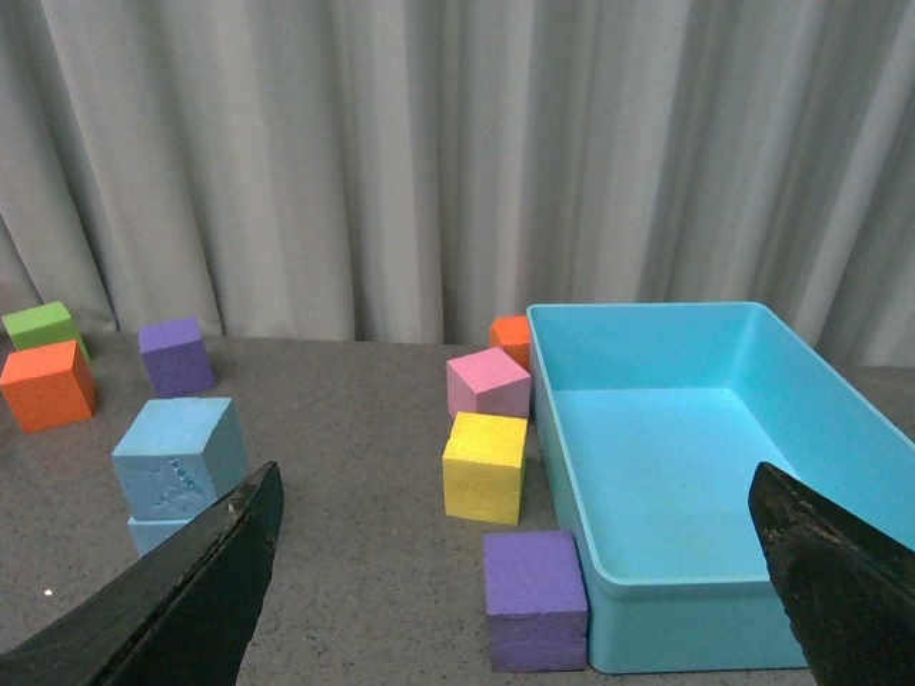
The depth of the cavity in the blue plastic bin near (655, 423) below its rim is 96 mm.
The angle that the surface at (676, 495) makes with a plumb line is 89°.
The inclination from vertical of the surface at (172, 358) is 0°.
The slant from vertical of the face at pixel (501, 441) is 88°.
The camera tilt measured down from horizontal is 30°.
